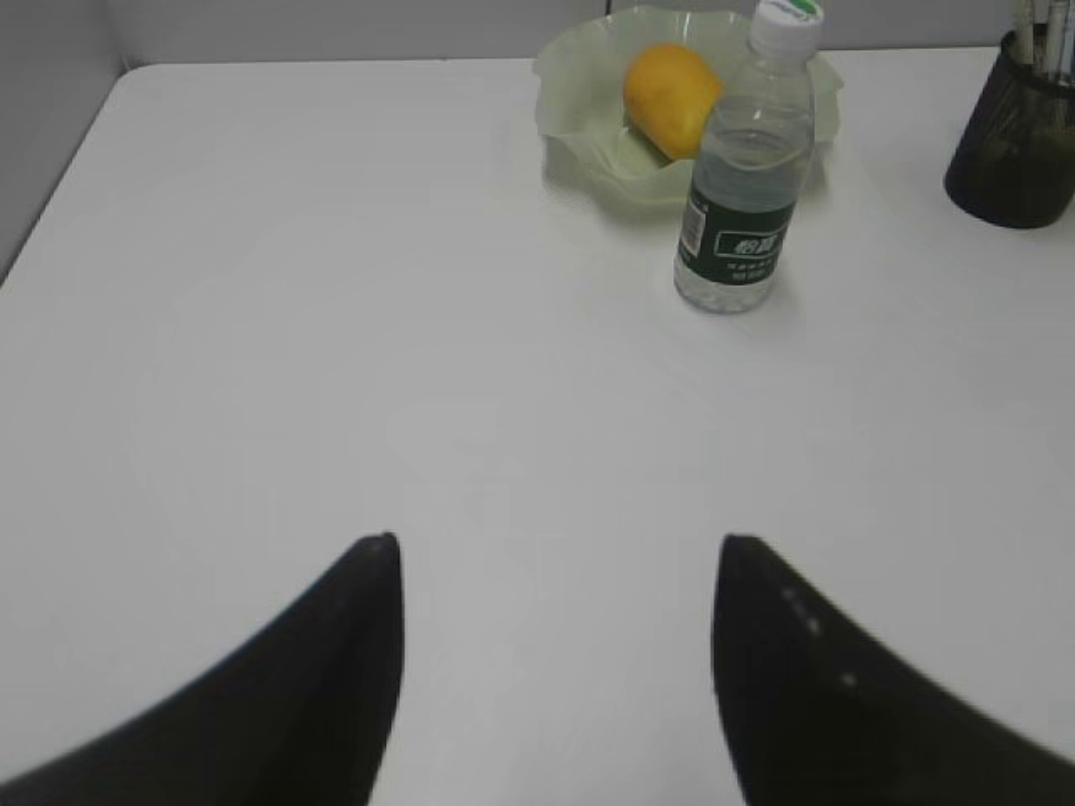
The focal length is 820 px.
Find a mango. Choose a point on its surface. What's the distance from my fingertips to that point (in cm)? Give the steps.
Where the fingertips would meet: pixel (555, 618), depth ≈ 12.0 cm
Mango: pixel (671, 98), depth ≈ 55.5 cm
Ahead = object depth − fingertip depth = 55.5 − 12.0 = 43.5 cm
Right of the fingertips ≈ 8.7 cm
Down from the fingertips ≈ -22.0 cm
Distance = √(ahead² + right² + down²) = √(43.5² + 8.7² + (-22.0)²) = 49.5 cm
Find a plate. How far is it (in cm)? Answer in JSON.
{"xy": [578, 84], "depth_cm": 59.6}
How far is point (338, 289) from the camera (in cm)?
49.5
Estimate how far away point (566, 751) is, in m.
0.32
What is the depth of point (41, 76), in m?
0.55
